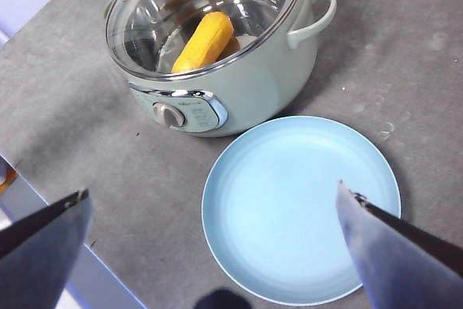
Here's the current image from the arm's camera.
**Question:** Please give the three-axis offset from the jaws to the plate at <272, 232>. Give it in inches. Number only. Positive means right and down and forward.
**Answer:** [2.3, 6.4, 7.6]

**Question:** Please give the three-axis offset from the jaws to the yellow corn at <213, 32>. Give it in inches. Number only. Use signs: + is right and down and forward.
**Answer:** [-0.1, -1.0, 13.6]

**Question:** how far from the knob are the gripper tips right now
Give it in inches. Number only.
**Answer:** 10.6

